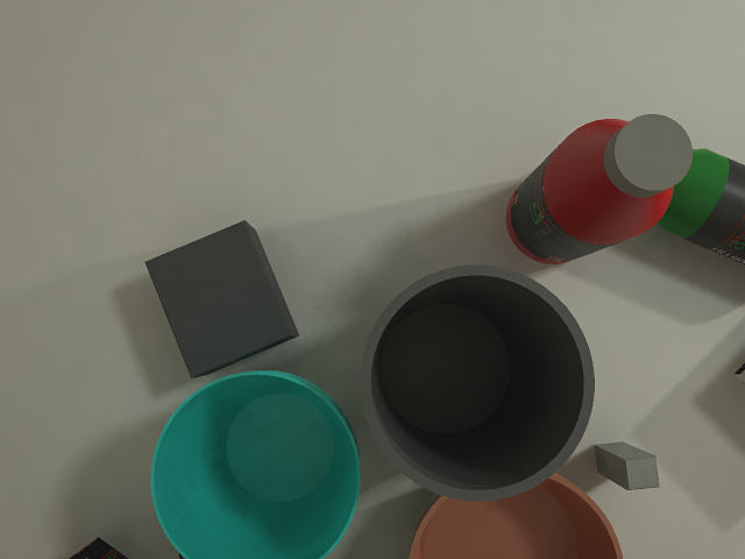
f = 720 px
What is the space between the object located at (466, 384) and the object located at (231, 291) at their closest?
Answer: 0.04 m
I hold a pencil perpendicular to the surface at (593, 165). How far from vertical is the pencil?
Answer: 65°
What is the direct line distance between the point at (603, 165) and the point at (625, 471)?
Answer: 0.17 m
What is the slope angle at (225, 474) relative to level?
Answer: 67°
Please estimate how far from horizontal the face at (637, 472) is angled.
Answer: 0°
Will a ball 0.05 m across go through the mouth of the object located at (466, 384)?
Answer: Yes
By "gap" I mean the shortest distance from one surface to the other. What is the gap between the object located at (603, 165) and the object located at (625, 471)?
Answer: 0.11 m
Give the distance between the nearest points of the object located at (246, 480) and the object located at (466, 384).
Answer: 0.01 m
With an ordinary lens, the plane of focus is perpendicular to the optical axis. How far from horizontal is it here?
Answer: 5°
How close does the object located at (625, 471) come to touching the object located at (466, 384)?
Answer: 0.05 m
